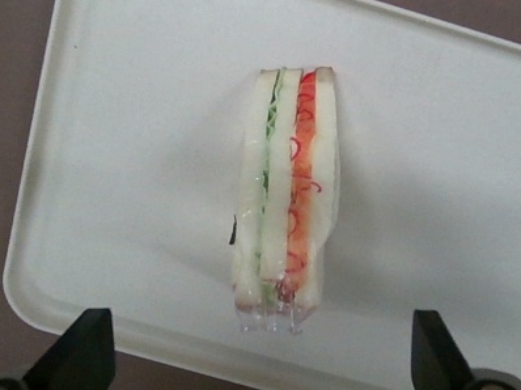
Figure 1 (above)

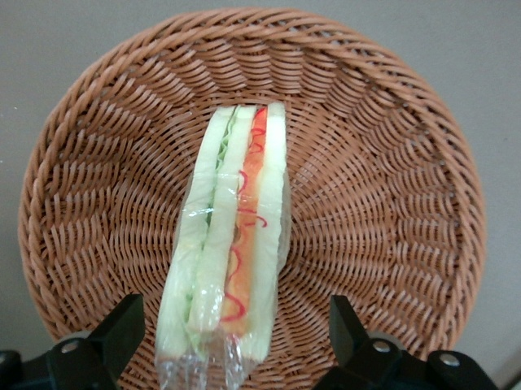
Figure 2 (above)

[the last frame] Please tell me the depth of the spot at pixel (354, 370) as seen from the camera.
4 inches

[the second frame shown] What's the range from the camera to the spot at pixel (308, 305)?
10 inches

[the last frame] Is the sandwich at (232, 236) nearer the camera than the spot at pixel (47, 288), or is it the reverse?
the sandwich at (232, 236)

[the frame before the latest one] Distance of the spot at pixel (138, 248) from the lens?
14 inches

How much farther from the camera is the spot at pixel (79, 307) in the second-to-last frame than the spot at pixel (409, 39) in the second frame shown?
6 inches

